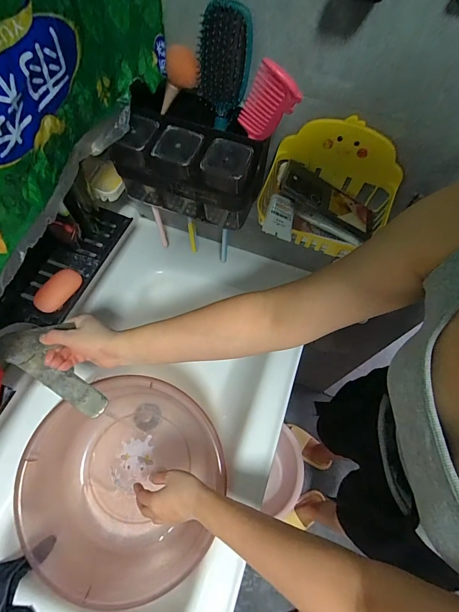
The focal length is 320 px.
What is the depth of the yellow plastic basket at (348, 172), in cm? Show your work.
Endpoints: (358, 116), (307, 248)
True span ≈ 20.9 cm
Apparent span = √((358 − 307)² + (248 − 116)²) = 142 px
Depth = focal length × true span / apparent span = 320 × 20.9 / 142 = 47.1 cm
